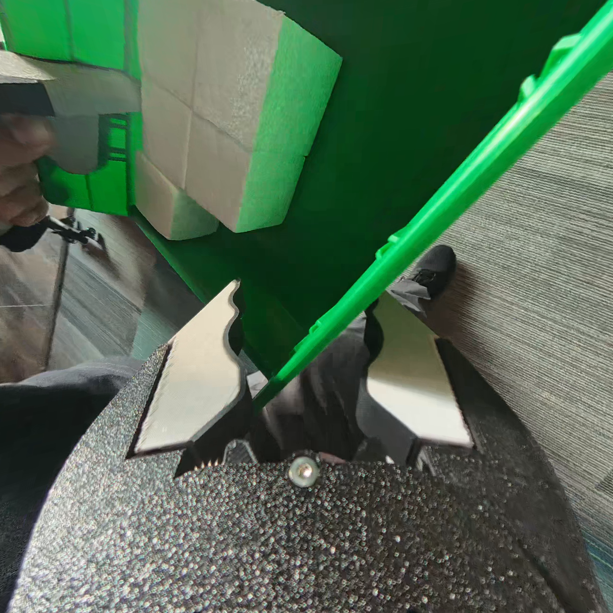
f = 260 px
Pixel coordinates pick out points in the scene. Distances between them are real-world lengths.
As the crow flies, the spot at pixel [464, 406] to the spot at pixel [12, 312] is 330.3cm.
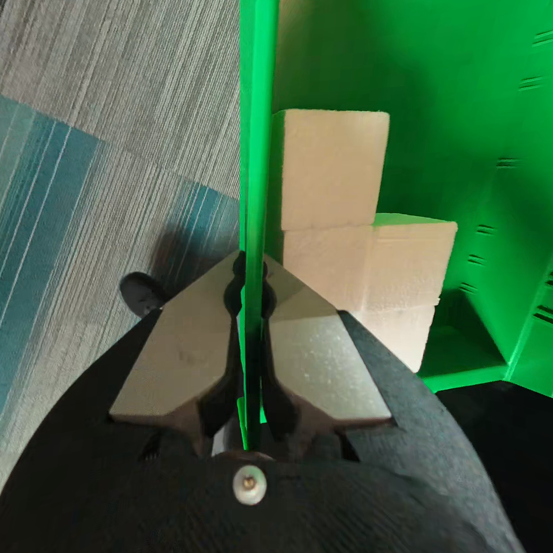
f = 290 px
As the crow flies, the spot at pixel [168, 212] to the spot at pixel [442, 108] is 81.1cm.
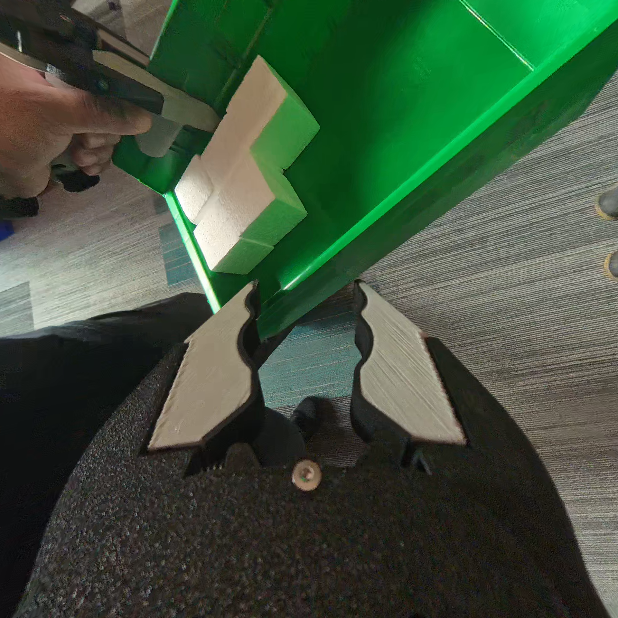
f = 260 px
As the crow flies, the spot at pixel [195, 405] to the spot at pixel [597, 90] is 22.4cm.
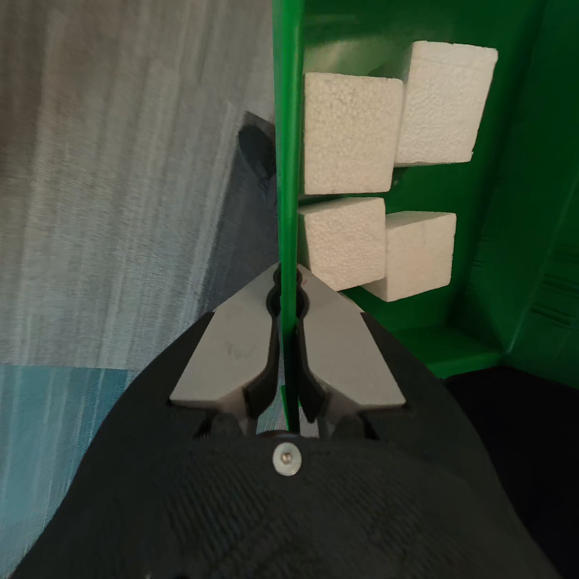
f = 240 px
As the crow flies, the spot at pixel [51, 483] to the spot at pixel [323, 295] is 130.0cm.
